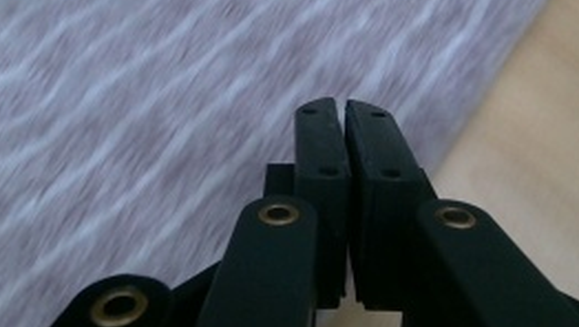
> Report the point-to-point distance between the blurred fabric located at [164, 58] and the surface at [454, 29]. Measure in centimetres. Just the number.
8.1
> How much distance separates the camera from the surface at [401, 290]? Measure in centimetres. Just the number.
7.8
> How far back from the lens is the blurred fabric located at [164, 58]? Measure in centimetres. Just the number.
13.0
